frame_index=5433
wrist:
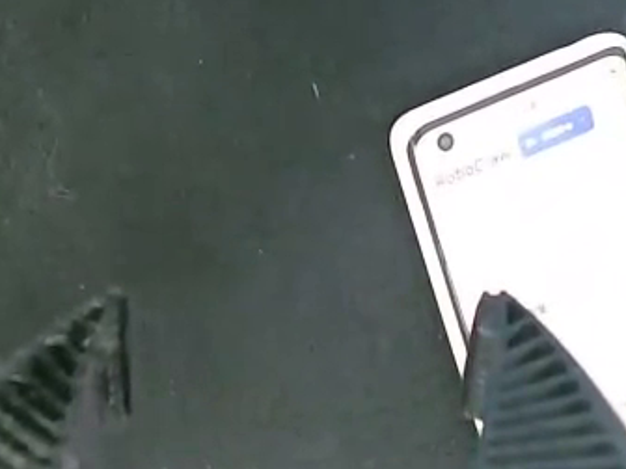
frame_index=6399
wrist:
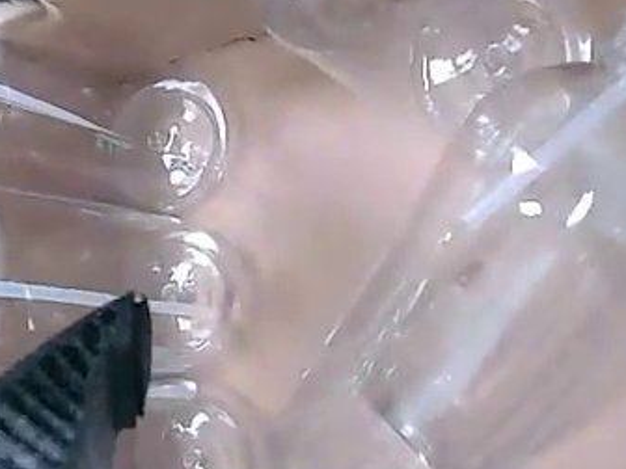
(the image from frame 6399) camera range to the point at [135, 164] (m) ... 0.231
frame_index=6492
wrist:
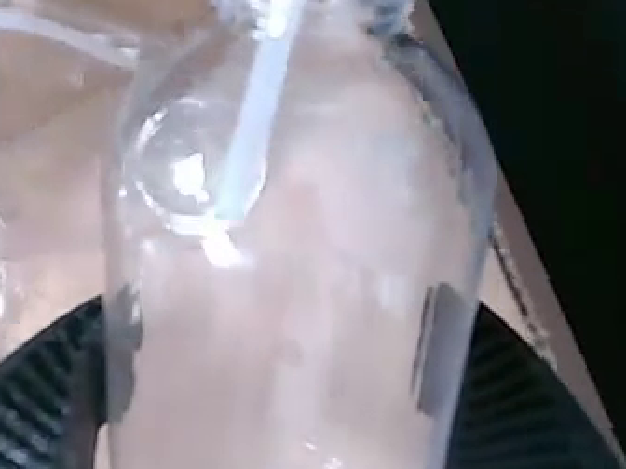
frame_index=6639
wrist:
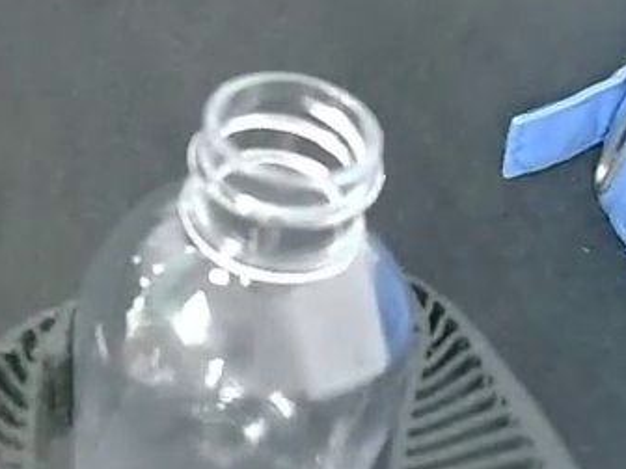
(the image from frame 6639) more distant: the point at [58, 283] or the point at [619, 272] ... point at [619, 272]
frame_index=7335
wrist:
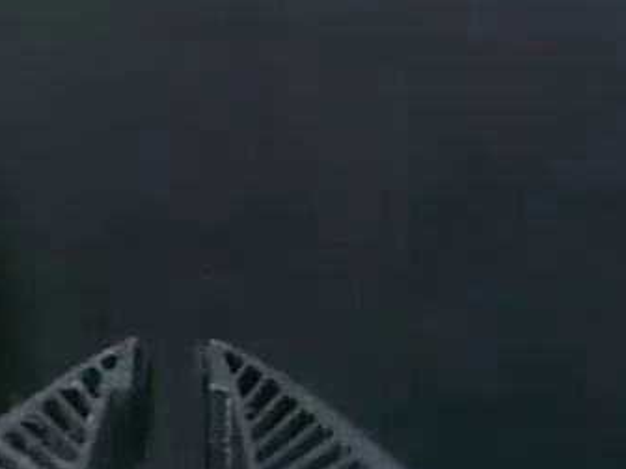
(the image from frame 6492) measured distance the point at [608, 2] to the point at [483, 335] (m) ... 0.066
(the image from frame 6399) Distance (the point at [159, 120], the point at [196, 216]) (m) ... 0.031
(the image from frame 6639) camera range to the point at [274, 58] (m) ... 0.211
